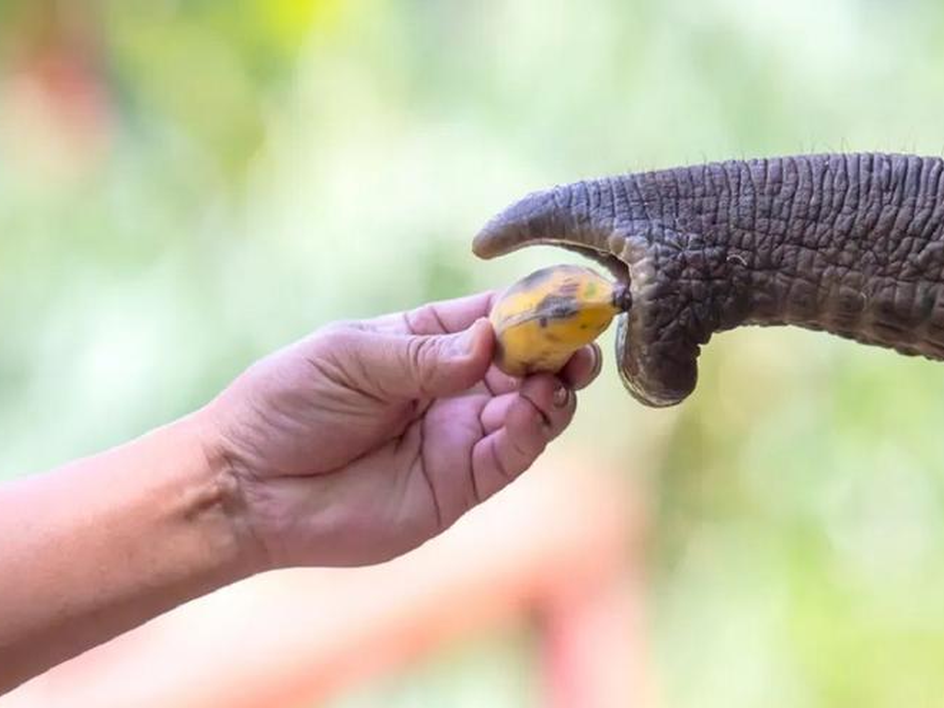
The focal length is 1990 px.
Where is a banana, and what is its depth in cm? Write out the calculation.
Pixel: (552, 318)
Edges: (495, 351), (622, 285)
Span in pixels = sqrt((622 - 495)**2 + (351 - 285)**2) = 143 px
Real span ~ 5.5 cm
Depth = focal length * real span / span in pixels = 1990 * 5.5 / 143 = 76.5 cm
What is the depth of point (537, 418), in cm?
81.7
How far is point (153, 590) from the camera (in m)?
0.874
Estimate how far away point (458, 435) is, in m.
0.880
